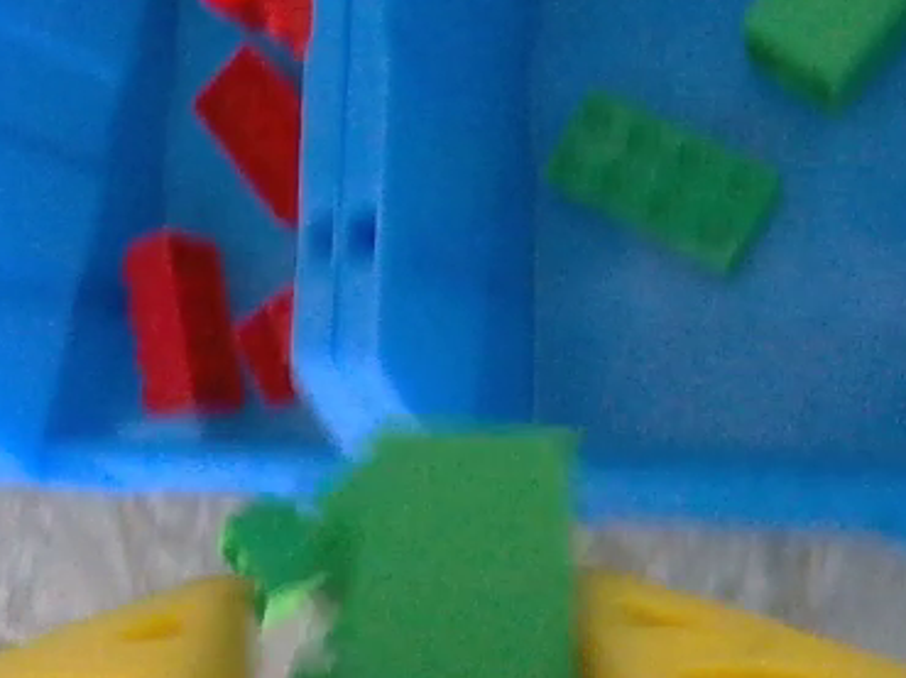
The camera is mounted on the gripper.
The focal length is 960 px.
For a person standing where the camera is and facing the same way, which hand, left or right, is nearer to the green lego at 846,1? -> right
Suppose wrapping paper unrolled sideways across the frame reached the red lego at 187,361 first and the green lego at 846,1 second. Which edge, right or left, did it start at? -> left
